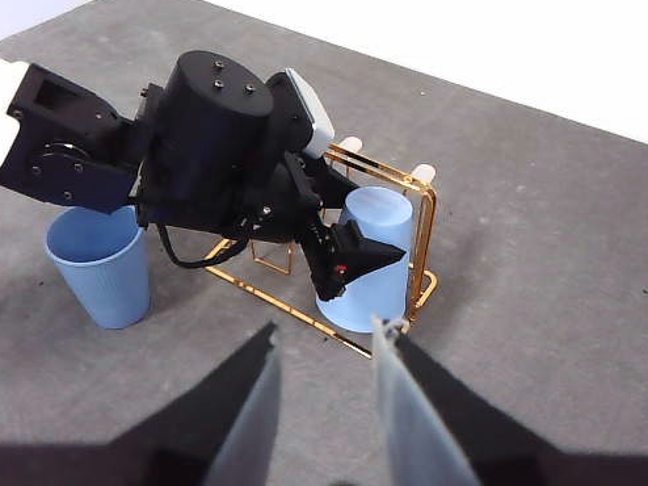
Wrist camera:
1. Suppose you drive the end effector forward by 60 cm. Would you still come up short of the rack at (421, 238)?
no
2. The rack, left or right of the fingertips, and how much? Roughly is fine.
right 8 cm
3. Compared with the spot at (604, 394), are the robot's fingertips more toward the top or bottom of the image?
top
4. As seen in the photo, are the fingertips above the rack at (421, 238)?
no
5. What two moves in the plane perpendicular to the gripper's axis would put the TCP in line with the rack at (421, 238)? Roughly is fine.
right 8 cm and down 13 cm
